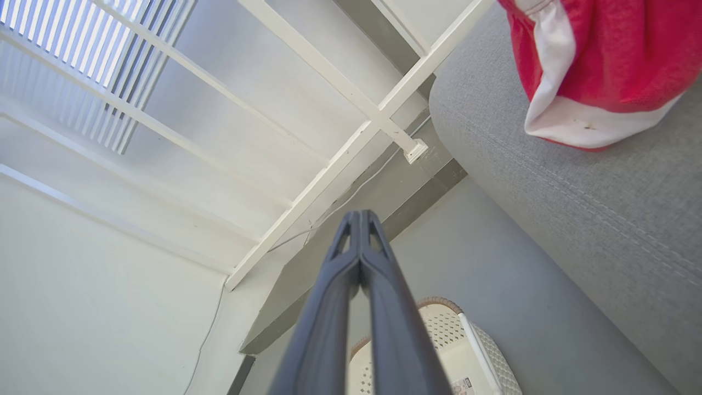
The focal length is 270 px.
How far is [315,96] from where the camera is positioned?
908mm

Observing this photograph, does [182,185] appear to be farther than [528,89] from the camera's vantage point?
Yes

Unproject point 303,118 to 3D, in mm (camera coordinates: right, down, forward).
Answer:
(-167, -277, 945)

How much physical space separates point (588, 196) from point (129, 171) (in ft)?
3.543

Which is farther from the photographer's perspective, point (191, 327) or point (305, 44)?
point (191, 327)

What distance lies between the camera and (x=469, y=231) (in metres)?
0.614

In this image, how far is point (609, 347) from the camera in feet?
1.137

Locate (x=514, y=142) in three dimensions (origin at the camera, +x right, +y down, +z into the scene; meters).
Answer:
(0.152, -0.051, 0.248)

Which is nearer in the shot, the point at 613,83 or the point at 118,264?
the point at 613,83

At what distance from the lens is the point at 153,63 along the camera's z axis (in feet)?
2.154

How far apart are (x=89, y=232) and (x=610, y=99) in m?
1.142

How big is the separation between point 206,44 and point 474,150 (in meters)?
0.847

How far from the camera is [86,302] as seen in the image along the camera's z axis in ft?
2.465

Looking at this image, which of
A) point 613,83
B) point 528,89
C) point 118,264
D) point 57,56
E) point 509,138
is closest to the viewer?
point 613,83

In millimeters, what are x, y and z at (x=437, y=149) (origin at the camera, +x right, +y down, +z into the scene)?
(240, -131, 737)

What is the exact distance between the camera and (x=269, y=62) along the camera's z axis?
32.94 inches

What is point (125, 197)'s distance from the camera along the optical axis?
0.845m

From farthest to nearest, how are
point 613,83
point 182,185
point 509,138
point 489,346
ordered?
point 182,185, point 489,346, point 509,138, point 613,83

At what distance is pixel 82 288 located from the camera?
752 millimetres

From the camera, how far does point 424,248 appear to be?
69.0cm

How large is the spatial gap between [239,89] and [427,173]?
0.655 metres

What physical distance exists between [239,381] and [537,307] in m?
1.065

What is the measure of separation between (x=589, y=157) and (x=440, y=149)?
56.3 centimetres
